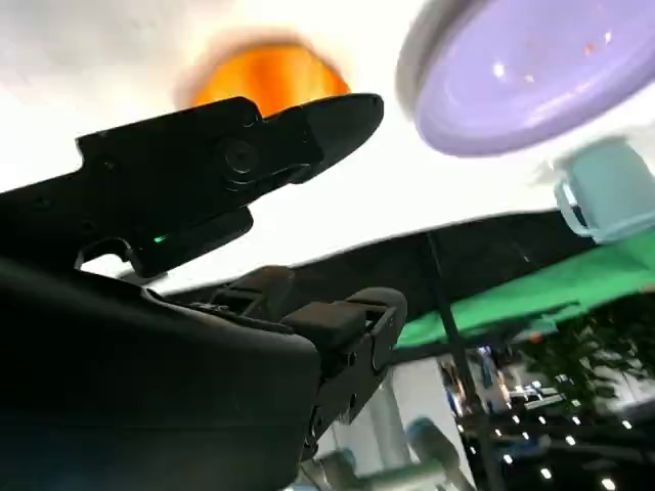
Relative to the camera, is the point at (464, 293) nearer than the point at (396, 43)? Return a boolean.
Answer:
False
What distance separates the point at (500, 195) from the camera? Give it in millimeters. A rough figure will do. Number only.
Answer:
513
Which is nearer to us in this shot, the point at (584, 96) or the point at (223, 76)?
Answer:
point at (223, 76)
How far does the point at (601, 149) lie from the point of view of this shot? Give it in millimeters. A rough figure will do. Number only.
Answer:
439
The point at (568, 244) is how far from the camera? Give it in millimeters. A rough figure will do. Number only.
Answer:
896
Work out how far the point at (223, 76) is from the point at (500, 195). Give it in millimeters. A rough figure will do. Number only.
Answer:
400
The point at (601, 149) and the point at (464, 293): distance? Give it in millimeters. A rough figure will do. Number only.
Answer:
463
